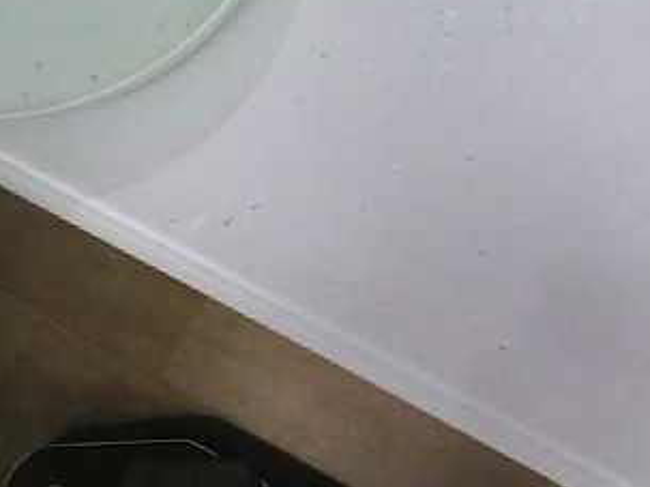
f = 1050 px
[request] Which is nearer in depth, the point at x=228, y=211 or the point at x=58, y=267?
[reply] The point at x=228, y=211.
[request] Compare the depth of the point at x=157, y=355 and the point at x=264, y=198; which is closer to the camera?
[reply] The point at x=264, y=198.
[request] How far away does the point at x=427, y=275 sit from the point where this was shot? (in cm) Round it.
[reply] Roughly 32 cm.
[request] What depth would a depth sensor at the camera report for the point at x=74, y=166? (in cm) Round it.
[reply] Roughly 35 cm.
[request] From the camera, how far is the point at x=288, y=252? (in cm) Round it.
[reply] Roughly 33 cm.
